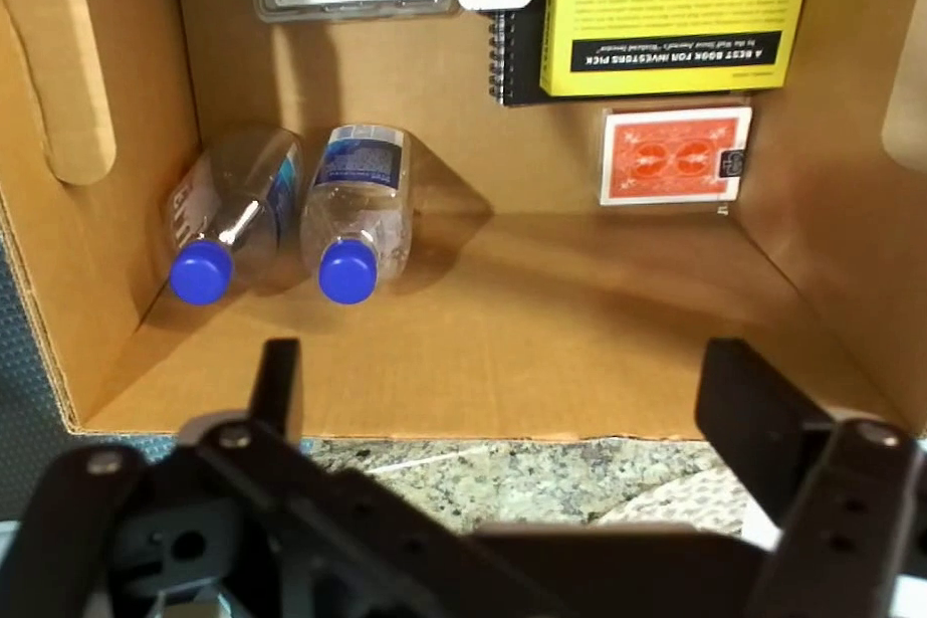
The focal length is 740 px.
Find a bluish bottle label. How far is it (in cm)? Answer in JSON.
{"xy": [366, 147], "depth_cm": 46.8}
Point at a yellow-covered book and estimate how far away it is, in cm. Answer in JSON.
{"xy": [673, 6], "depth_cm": 43.2}
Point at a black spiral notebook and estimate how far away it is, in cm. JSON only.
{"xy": [517, 26], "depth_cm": 47.1}
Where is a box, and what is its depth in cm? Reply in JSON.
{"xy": [530, 340], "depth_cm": 40.0}
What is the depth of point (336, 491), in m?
0.10
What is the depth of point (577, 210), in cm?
54.4
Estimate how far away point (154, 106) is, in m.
0.45
